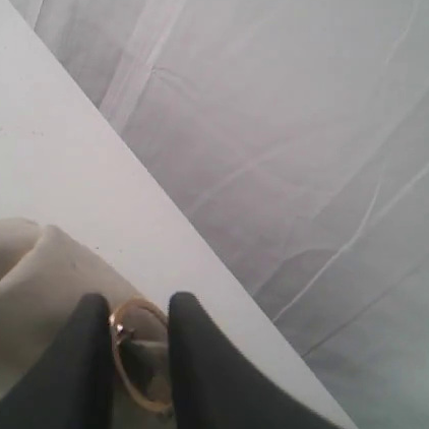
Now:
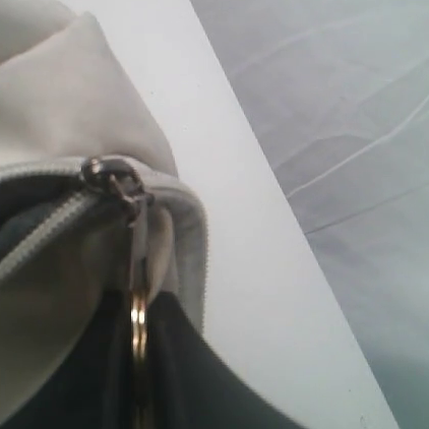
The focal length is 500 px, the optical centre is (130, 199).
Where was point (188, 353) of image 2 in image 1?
on the gripper
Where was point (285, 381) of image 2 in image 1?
out of view
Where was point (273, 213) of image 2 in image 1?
[264, 342]
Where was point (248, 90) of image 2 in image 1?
[210, 224]
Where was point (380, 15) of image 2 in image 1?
[308, 141]
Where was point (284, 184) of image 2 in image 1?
[267, 307]
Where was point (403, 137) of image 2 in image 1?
[363, 243]
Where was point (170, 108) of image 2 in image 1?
[140, 257]
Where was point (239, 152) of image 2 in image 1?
[216, 287]
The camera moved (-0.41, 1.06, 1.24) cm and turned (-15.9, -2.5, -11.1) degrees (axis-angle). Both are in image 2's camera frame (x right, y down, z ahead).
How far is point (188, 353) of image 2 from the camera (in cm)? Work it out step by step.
Match in image 1: it moves with the camera, so can't triangulate
Depth: about 8.8 cm
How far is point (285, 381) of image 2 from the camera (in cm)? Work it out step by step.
Match in image 1: out of view, so can't triangulate
Depth: about 38.5 cm
